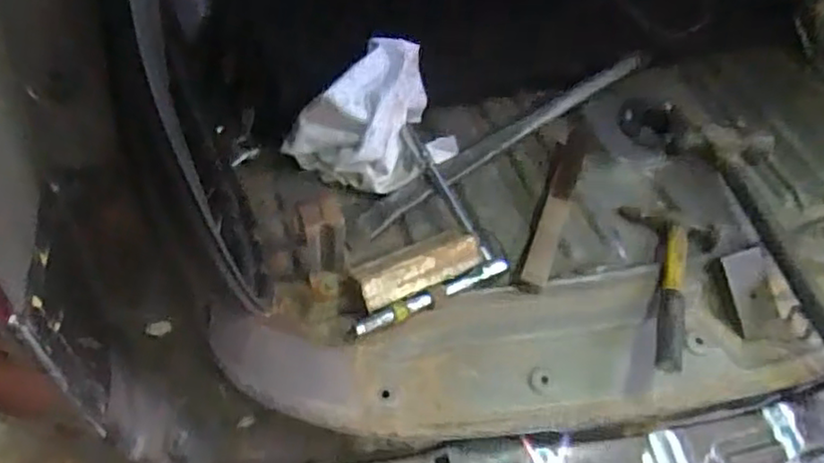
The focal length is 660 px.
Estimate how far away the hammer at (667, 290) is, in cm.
72.2
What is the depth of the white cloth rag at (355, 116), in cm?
84.2
